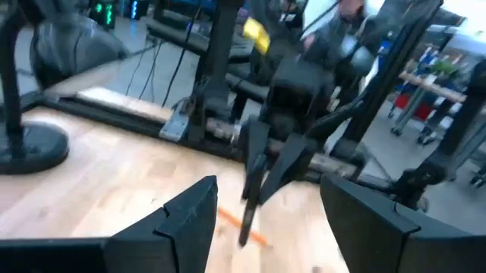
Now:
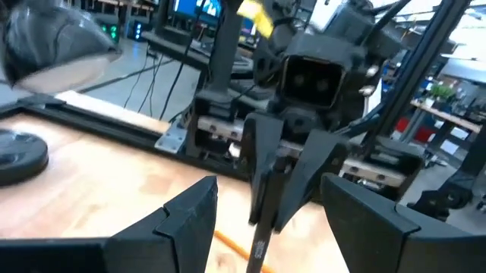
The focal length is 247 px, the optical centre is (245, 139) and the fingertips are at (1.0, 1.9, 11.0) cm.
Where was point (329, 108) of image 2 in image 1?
[305, 116]
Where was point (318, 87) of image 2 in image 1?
[297, 101]
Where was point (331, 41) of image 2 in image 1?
[307, 70]
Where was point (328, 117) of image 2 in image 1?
[304, 123]
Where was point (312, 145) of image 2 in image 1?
[288, 147]
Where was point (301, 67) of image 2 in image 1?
[283, 90]
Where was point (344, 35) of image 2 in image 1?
[323, 57]
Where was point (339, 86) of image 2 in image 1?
[311, 104]
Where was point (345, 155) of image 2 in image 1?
[311, 154]
